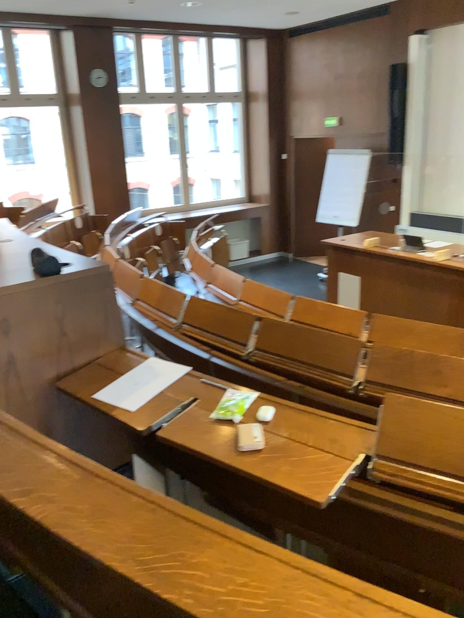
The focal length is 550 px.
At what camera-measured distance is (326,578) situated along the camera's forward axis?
76 cm

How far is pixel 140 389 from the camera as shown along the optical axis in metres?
1.94

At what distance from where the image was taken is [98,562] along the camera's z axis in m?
1.16

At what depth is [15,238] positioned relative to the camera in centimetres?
271

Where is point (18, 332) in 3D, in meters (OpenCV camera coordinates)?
(-0.76, 0.08, 1.97)

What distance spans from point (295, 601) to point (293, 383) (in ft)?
6.34

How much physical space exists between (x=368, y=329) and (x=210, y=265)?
1942mm

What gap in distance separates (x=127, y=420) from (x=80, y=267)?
72cm

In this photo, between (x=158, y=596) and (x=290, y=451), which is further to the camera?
(x=290, y=451)

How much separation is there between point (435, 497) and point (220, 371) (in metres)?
1.79

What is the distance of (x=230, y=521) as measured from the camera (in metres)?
2.17

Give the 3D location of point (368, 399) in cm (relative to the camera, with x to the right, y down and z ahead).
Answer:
(57, 38, 234)

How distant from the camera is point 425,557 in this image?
1.65 metres

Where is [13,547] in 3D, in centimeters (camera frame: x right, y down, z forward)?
(-62, 68, 158)

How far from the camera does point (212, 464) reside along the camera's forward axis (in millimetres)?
1566

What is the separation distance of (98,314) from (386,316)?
1752mm

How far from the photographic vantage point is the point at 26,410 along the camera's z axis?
2037mm

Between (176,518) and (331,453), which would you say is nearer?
(176,518)

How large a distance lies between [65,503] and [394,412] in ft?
2.79

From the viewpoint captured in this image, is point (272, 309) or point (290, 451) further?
point (272, 309)

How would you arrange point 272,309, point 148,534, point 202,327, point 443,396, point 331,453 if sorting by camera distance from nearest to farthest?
point 148,534 → point 331,453 → point 443,396 → point 202,327 → point 272,309

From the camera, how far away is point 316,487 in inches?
53.5

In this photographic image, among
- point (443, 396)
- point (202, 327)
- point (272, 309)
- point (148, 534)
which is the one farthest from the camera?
point (272, 309)
